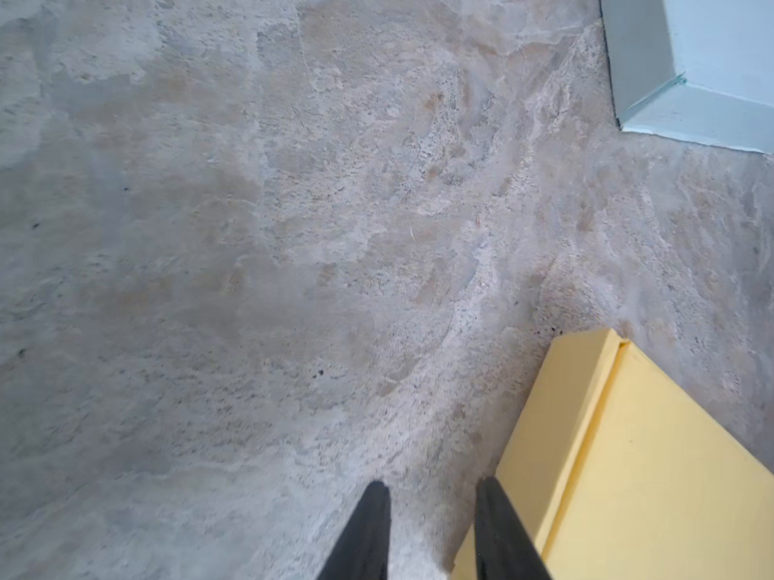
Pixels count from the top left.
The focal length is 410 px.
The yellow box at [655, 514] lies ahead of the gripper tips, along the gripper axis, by 3.7 centimeters.
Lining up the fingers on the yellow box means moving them 8.7 centimeters to the right and 6.1 centimeters down.
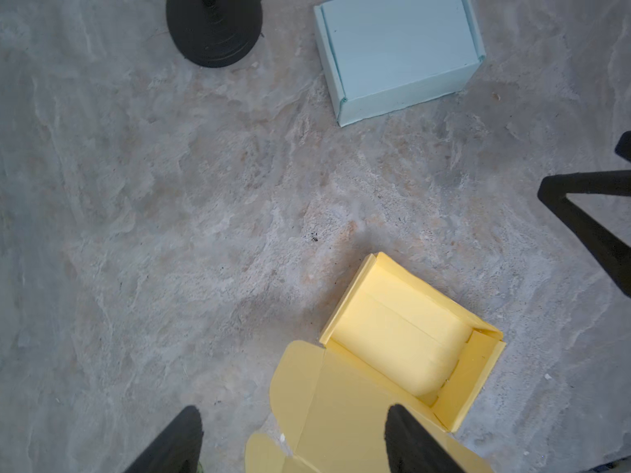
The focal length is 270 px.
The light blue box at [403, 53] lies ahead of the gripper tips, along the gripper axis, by 28.5 centimeters.
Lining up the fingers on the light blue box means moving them 12.0 centimeters to the right and 14.0 centimeters up.
